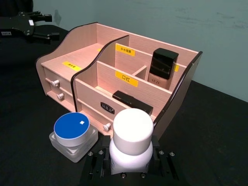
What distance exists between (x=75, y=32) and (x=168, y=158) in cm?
34.1

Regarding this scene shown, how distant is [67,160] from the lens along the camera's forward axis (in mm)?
244

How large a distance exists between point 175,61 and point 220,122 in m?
0.193

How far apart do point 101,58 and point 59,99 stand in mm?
130

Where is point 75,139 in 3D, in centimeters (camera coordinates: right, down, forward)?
(-6.8, 6.7, 21.9)

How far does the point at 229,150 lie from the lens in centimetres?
27.8

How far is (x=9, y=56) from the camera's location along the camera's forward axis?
505 mm

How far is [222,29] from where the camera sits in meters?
0.375

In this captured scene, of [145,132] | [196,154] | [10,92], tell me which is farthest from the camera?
[10,92]

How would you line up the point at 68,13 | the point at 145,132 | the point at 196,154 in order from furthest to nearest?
1. the point at 68,13
2. the point at 196,154
3. the point at 145,132

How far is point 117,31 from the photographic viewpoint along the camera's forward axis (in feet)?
1.224

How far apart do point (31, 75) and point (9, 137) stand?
213 millimetres

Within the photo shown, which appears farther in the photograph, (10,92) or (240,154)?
(10,92)

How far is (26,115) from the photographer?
0.313 metres

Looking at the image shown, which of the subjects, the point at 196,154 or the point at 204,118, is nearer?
the point at 196,154

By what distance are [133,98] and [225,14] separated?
12.12 inches

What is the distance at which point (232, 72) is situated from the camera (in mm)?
404

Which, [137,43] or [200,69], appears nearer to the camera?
[137,43]

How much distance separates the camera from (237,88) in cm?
41.3

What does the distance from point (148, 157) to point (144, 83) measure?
0.142 m

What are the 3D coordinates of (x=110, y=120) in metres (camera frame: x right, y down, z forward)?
(-0.022, 0.048, 0.264)

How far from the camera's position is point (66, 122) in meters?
0.239

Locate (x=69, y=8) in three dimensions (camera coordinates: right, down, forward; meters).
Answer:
(-0.241, -0.384, 0.685)
